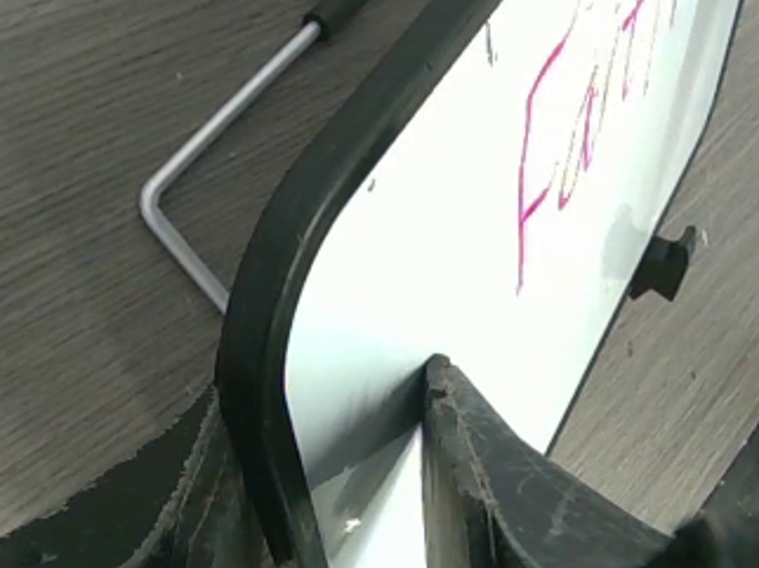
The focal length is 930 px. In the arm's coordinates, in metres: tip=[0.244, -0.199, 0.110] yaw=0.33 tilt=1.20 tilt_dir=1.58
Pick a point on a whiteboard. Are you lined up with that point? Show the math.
Whiteboard: at (470, 215)
Spot straight below the gripper: (84, 407)
Error right in the picture ≈ 0.004 m
Error up in the picture ≈ 0.023 m
Picture right, in the arm's axes = (cos(yaw), sin(yaw)) = (cos(0.33), sin(0.33)) = (0.946, 0.324)
Picture up, in the arm's axes = (-sin(yaw), cos(yaw)) = (-0.324, 0.946)
Move = error right * picture right + error up * picture up = 0.004 * (0.946, 0.324) + 0.023 * (-0.324, 0.946) = (-0.004, 0.023) m
Target = tip + move = (0.244, -0.199) + (-0.004, 0.023) = (0.240, -0.176) m
Distance to move = sqrt((-0.004)^2 + 0.023^2) = 0.023 m
Lined up (within 0.02 m)? 0.023 >= 0.02, so no
